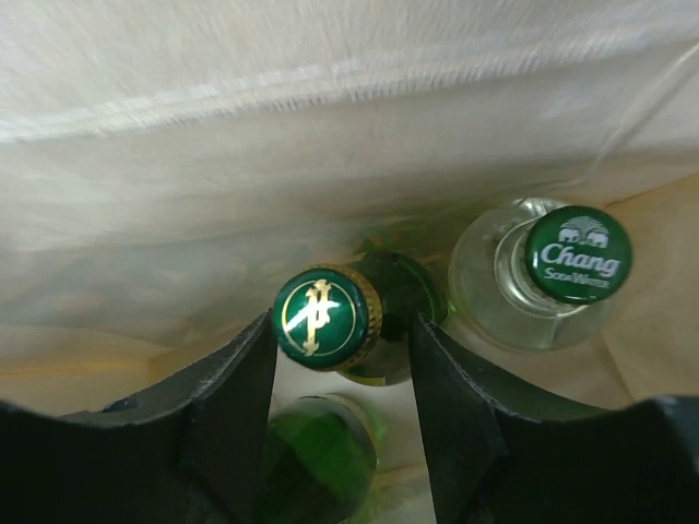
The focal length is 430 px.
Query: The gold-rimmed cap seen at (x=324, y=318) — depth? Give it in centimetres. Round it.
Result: approx. 11 centimetres
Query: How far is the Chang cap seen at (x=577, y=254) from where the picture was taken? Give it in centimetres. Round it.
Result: approx. 11 centimetres
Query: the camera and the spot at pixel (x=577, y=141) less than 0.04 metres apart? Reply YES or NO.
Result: NO
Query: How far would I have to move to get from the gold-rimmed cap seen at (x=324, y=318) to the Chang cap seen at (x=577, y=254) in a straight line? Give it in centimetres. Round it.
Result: approx. 7 centimetres
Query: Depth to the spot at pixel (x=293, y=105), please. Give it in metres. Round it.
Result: approx. 0.07 metres
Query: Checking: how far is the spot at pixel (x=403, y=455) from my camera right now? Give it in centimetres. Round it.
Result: approx. 27 centimetres
